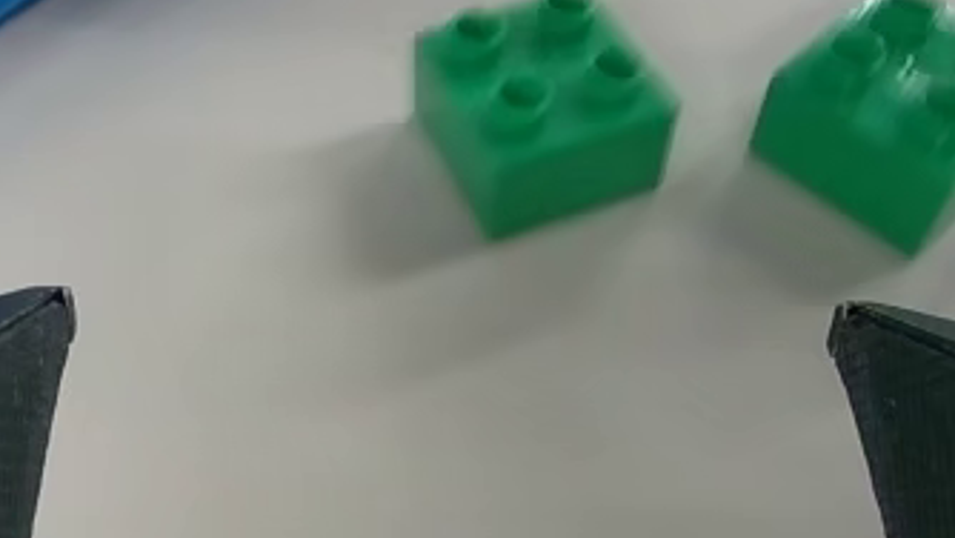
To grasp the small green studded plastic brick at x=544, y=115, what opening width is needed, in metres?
0.036 m
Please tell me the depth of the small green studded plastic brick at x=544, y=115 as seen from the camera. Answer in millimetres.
165 mm
